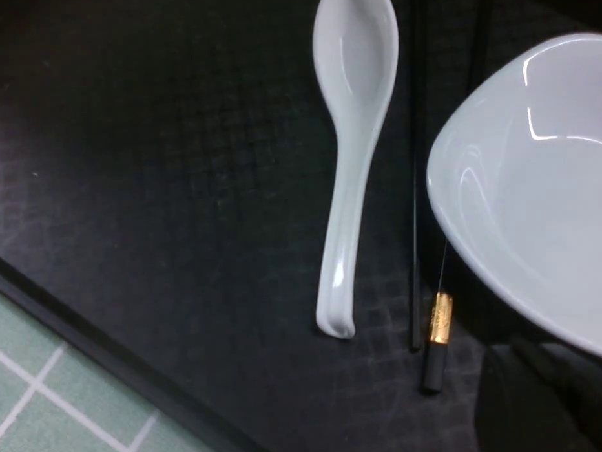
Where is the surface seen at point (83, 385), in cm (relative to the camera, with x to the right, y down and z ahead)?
(-8.7, 6.3, 23.4)

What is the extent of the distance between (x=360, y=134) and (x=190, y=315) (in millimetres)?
108

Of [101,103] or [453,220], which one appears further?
[101,103]

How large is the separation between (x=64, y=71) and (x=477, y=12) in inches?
8.20

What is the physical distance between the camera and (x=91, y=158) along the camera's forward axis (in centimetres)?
27.4

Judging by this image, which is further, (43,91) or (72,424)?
(43,91)

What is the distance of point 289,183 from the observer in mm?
264

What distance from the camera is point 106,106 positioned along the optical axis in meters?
0.285

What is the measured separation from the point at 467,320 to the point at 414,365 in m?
0.029

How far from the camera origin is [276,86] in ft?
0.936

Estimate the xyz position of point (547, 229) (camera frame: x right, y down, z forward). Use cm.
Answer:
(10.3, 0.1, 24.5)

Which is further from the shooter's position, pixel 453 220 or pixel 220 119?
pixel 220 119

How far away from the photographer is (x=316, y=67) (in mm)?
278

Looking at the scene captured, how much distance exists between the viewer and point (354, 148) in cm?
26.0

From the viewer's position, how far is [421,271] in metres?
0.244

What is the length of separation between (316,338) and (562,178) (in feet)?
0.416

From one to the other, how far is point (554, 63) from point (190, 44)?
0.563 feet

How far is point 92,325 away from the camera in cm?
24.2

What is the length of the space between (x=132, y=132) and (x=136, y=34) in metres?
0.058

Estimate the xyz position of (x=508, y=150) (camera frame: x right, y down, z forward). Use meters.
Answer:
(0.089, -0.032, 0.251)

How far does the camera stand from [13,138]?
28.1cm
